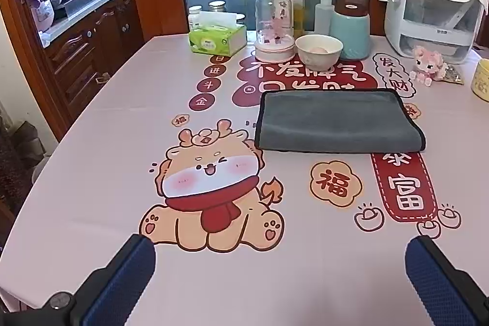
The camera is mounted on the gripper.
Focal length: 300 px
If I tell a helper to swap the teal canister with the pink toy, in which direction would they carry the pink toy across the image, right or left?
Left.
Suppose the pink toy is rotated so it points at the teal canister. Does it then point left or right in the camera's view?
Left.
